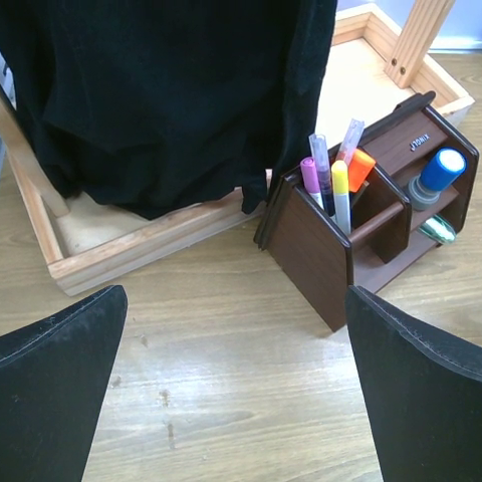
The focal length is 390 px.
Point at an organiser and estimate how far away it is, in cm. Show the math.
Location: (324, 260)
Edges: (286, 272), (459, 132)
Size in pixels = √((459 − 286)² + (272 − 132)²) = 223 px
Actual size ≈ 22.5 cm
Distance = focal length × actual size / size in pixels = 390 × 22.5 / 223 = 39.3 cm
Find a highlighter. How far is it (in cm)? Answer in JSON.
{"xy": [338, 170], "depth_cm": 32.0}
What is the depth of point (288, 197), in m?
0.35
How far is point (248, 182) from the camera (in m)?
0.34
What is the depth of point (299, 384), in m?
0.39
